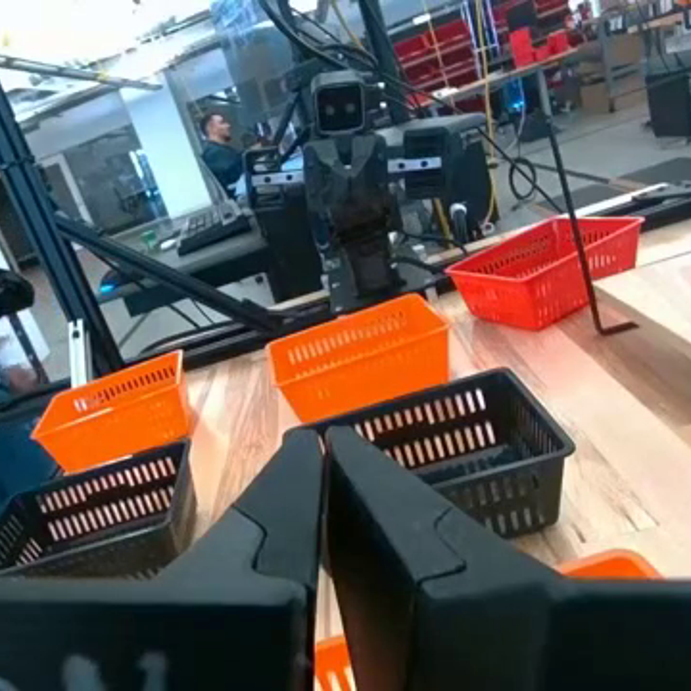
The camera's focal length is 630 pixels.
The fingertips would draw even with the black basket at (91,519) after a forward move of 31.7 cm.
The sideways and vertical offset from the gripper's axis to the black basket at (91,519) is 14.9 cm to the left and 24.5 cm down.
